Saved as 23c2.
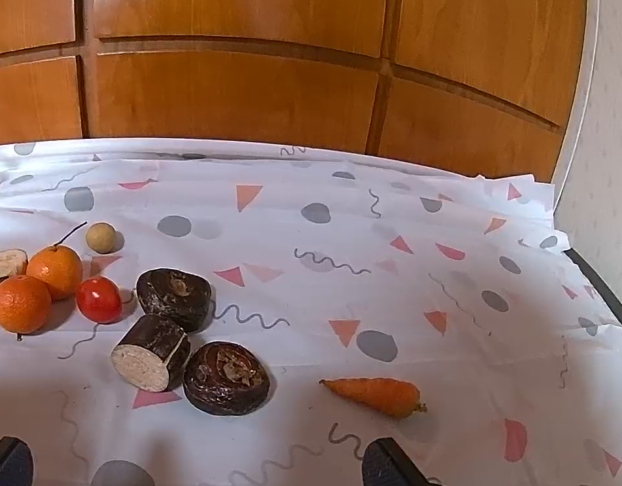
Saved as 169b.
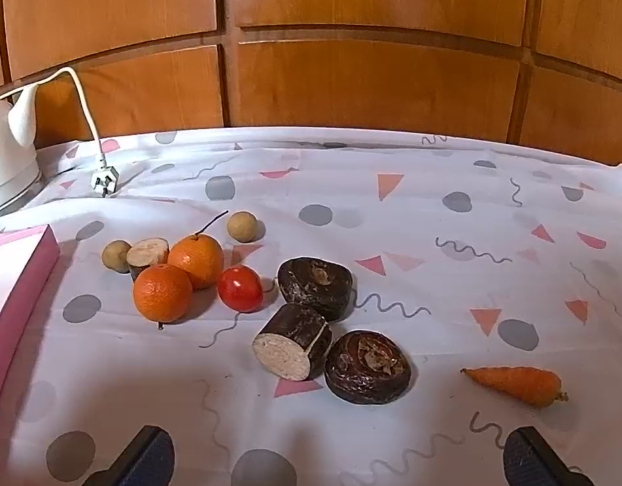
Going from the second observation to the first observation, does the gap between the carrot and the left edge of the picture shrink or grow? shrink
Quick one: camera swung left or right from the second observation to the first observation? right
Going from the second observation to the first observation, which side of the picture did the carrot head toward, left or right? left
